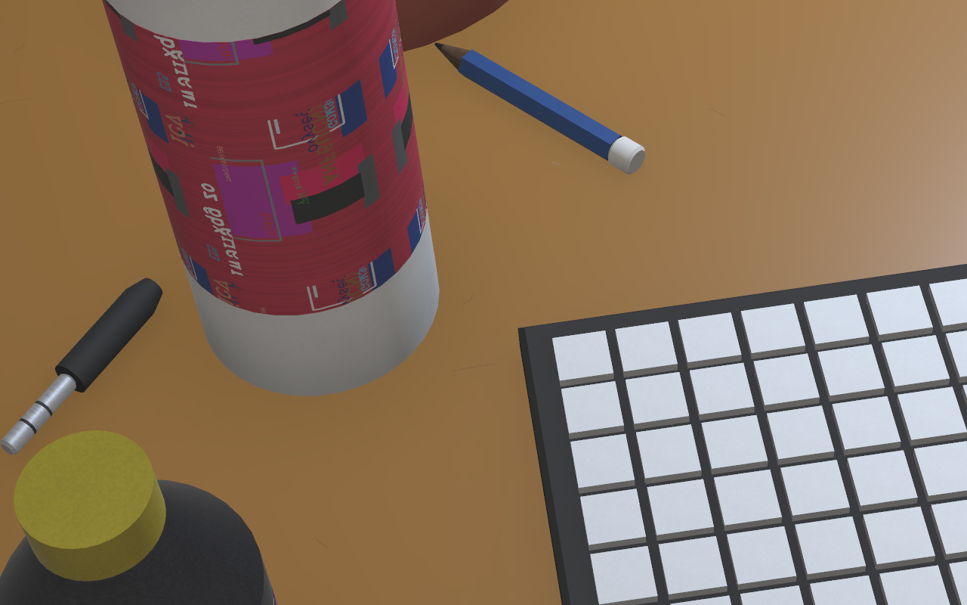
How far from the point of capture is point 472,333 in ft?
2.07

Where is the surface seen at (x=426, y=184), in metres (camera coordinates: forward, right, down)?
(0.672, -0.019, -0.039)

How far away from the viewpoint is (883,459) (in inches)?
22.47

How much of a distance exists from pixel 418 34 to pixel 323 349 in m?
0.15

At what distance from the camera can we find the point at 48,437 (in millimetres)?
620

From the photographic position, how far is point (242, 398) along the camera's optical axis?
0.62m

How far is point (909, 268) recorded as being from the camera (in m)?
0.63

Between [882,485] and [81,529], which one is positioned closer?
[81,529]

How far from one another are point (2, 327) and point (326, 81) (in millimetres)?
180

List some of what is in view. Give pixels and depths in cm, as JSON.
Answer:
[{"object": "pencil", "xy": [547, 108], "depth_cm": 67.6}]

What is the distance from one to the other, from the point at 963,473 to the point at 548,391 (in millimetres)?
121

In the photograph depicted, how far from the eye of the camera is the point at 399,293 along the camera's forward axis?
23.81 inches

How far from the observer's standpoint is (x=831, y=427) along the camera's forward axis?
0.58m

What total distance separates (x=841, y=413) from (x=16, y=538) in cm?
24.3

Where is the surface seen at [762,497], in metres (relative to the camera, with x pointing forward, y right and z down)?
(0.566, 0.078, 0.054)

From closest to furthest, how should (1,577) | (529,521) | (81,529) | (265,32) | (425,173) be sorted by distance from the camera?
(81,529) < (1,577) < (265,32) < (529,521) < (425,173)

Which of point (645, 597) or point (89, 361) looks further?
point (89, 361)

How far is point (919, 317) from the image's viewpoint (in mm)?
601
